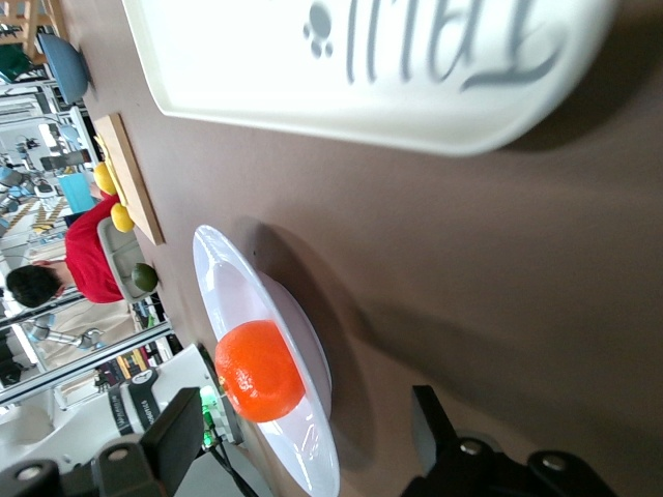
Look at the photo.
[request] How distant is the plate at pixel column 235, row 294 from the gripper fingertips, in cm? No need to be exact. Write numbers in words.
[reply] twenty centimetres
[request] What is the separation between the fingertips and the orange at pixel column 256, row 370, in cm? No need to be exact. Write numbers in words.
[reply] ten centimetres
